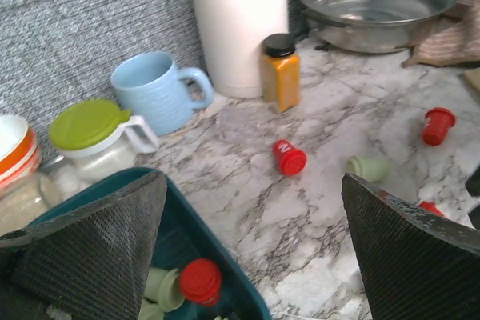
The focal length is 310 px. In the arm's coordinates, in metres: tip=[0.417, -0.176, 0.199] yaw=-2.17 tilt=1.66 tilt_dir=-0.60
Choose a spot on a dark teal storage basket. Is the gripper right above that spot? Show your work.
Dark teal storage basket: pixel (186, 239)
Where the gripper would land: (268, 308)
Gap right in the picture ≈ -0.086 m
Gap up in the picture ≈ 0.068 m
Picture right, in the arm's axes = (cos(yaw), sin(yaw)) = (cos(-2.17), sin(-2.17)) = (-0.564, -0.826)
Picture up, in the arm's axes = (-sin(yaw), cos(yaw)) = (0.826, -0.564)
Move = gap right × picture right + gap up × picture up = -0.086 × (-0.564, -0.826) + 0.068 × (0.826, -0.564) = (0.105, 0.033) m
Target = tip + move = (0.417, -0.176) + (0.105, 0.033) = (0.522, -0.143) m
Distance to move = √(0.105² + 0.033²) = 0.110 m
Lined up (within 0.02 m)? 0.110 ≥ 0.02, so no
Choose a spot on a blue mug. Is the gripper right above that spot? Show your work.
Blue mug: pixel (164, 102)
Where the gripper would land: (268, 308)
Gap right in the picture ≈ -0.129 m
Gap up in the picture ≈ 0.238 m
Picture right, in the arm's axes = (cos(yaw), sin(yaw)) = (cos(-2.17), sin(-2.17)) = (-0.564, -0.826)
Picture up, in the arm's axes = (-sin(yaw), cos(yaw)) = (0.826, -0.564)
Move = gap right × picture right + gap up × picture up = -0.129 × (-0.564, -0.826) + 0.238 × (0.826, -0.564) = (0.269, -0.028) m
Target = tip + move = (0.417, -0.176) + (0.269, -0.028) = (0.686, -0.204) m
Distance to move = √(0.269² + (-0.028)²) = 0.270 m
Lined up (within 0.02 m)? 0.270 ≥ 0.02, so no
